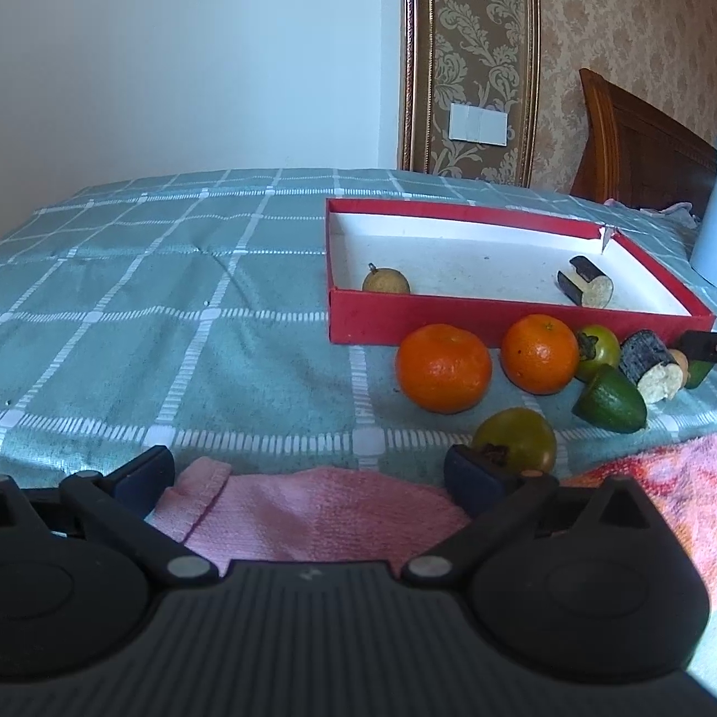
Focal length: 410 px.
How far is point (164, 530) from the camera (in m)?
0.111
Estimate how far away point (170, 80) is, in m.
0.703
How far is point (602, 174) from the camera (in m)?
0.871
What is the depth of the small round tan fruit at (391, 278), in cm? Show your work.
Physical size: about 2.6 cm
Edges: (366, 277), (407, 280)
Size in pixels = sqrt((407 - 366)^2 + (280 - 277)^2) = 41 px
Distance = focal length * physical size / size in pixels = 410 * 2.6 / 41 = 26.0 cm
